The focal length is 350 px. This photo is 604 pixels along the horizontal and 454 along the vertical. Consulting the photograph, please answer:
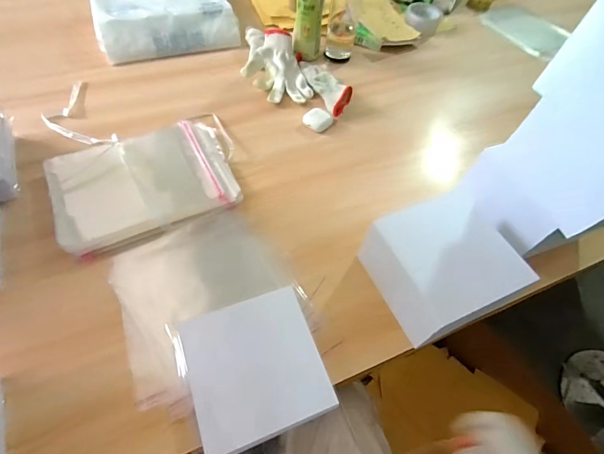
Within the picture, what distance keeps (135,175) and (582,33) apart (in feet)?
1.936

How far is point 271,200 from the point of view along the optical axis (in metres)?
0.560

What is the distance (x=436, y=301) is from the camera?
414 millimetres

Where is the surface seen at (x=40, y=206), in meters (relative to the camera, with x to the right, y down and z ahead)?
(-0.402, -0.031, 0.527)

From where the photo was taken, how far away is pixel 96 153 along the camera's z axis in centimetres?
55.5

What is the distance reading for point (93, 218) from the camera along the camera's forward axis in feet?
1.528

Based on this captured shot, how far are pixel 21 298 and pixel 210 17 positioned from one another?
676 mm

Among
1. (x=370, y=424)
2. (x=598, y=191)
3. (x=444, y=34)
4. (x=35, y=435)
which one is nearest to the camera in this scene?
(x=35, y=435)

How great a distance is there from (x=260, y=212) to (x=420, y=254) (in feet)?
0.798

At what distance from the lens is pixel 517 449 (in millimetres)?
377

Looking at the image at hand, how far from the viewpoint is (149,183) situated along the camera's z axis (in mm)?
529

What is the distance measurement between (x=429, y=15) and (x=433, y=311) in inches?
33.50

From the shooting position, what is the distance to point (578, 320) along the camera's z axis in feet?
4.518

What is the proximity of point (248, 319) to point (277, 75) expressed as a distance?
1.717ft

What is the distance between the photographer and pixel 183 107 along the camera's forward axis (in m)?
0.747

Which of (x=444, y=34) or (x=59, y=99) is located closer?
(x=59, y=99)

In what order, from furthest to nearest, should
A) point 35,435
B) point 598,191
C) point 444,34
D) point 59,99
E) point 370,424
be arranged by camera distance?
1. point 444,34
2. point 59,99
3. point 370,424
4. point 598,191
5. point 35,435

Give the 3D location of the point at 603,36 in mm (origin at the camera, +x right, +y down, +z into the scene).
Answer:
(311, -197, 372)

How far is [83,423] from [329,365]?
0.922 feet

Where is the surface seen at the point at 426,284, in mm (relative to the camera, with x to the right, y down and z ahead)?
(145, 67, 423)

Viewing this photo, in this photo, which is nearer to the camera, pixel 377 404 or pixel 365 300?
pixel 365 300

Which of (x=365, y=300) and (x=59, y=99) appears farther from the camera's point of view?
(x=59, y=99)

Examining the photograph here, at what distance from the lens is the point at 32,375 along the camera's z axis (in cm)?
43.1
